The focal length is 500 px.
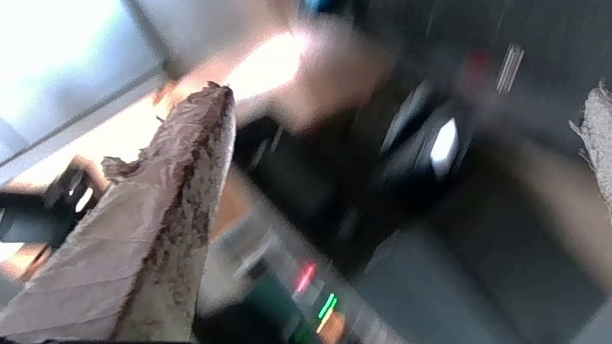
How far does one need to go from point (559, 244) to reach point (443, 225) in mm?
125

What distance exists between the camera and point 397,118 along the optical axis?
499 millimetres

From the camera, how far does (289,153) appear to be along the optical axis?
1.682 feet

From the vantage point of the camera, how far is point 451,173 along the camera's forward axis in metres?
0.52

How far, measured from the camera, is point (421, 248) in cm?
43.8

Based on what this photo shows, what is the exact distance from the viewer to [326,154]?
0.51 meters

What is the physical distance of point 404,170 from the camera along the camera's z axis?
0.49 metres

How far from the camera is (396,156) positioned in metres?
0.49

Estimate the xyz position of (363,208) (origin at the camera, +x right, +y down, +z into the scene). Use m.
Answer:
(0.053, 0.034, 0.459)

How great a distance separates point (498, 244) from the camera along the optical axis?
1.556 ft

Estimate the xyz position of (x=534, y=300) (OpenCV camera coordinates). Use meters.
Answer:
(0.215, 0.121, 0.457)

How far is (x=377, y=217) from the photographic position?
45.3cm

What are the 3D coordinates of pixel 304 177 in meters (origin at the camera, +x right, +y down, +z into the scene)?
(0.000, 0.005, 0.487)

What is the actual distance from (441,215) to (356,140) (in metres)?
0.11
